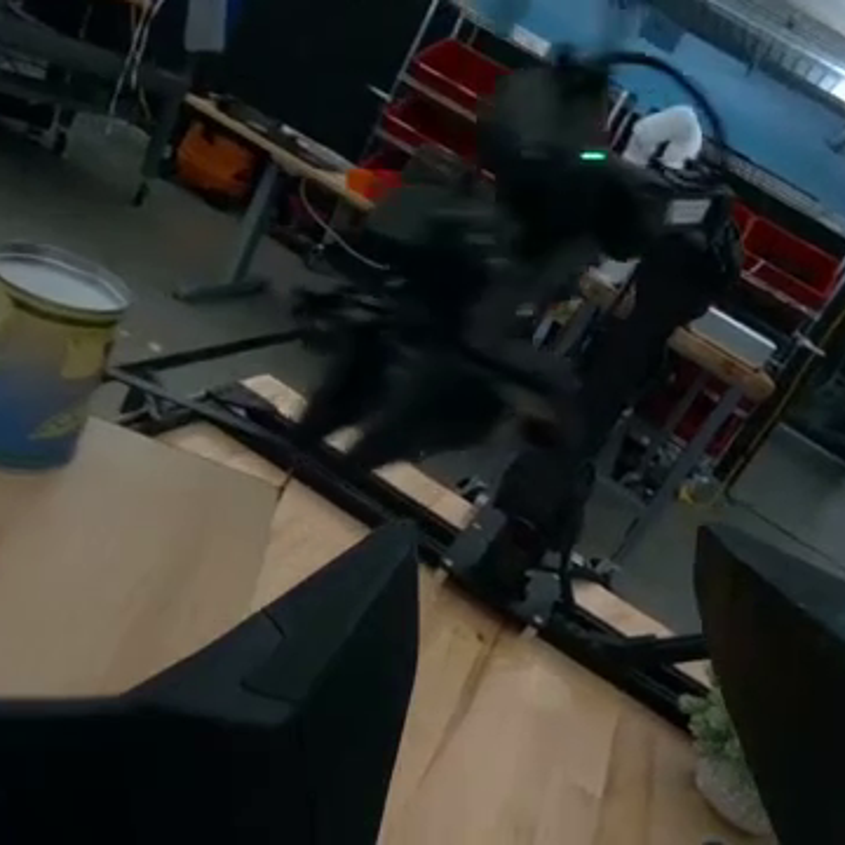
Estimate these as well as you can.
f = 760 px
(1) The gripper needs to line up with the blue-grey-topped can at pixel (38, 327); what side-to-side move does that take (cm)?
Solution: 22.7 centimetres to the left, approximately.
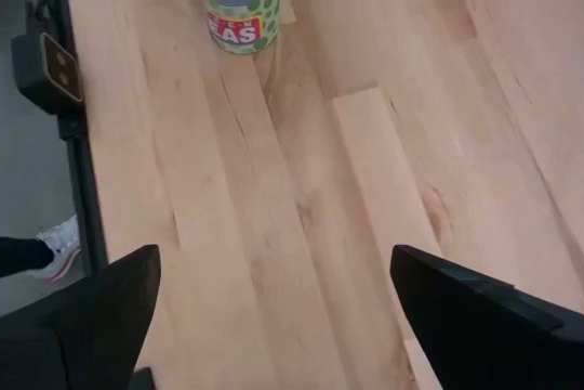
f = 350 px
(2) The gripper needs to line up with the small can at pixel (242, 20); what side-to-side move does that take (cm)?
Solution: 1.4 centimetres to the left, approximately.
